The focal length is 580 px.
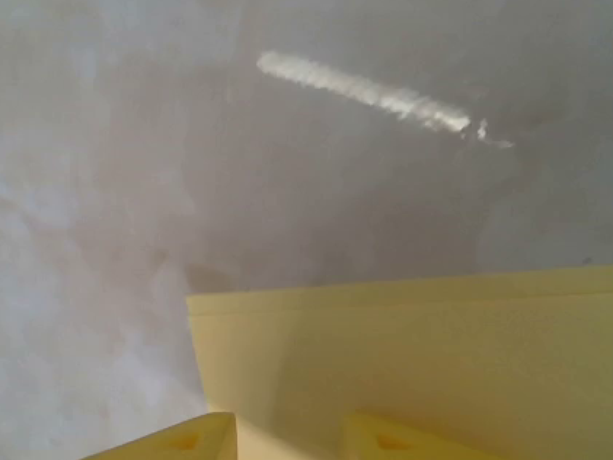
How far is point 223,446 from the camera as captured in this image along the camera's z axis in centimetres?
7.8

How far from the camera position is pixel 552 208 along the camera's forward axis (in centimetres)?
7.4

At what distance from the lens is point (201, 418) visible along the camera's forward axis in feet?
0.28

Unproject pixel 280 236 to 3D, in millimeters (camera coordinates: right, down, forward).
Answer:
(-4, 1, 90)

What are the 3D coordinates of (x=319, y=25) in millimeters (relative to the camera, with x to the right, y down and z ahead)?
(2, -29, 81)

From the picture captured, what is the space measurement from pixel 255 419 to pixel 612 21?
7.9 cm

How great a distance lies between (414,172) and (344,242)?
1.5cm

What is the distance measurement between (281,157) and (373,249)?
0.02 meters

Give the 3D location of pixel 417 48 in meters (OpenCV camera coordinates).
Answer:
(0.015, -0.024, 0.076)

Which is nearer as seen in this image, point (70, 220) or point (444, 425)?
point (444, 425)

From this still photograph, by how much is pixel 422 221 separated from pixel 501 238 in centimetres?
1.1

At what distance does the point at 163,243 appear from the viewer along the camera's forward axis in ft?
0.32

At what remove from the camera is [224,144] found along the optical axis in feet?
0.30

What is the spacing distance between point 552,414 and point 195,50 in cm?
7.4

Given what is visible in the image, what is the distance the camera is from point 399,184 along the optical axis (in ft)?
0.27

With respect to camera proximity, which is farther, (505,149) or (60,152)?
(60,152)

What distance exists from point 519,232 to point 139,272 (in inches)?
2.51

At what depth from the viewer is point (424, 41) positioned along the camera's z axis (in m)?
0.08

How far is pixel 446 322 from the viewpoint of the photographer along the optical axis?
0.08 m

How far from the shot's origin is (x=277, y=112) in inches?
3.38
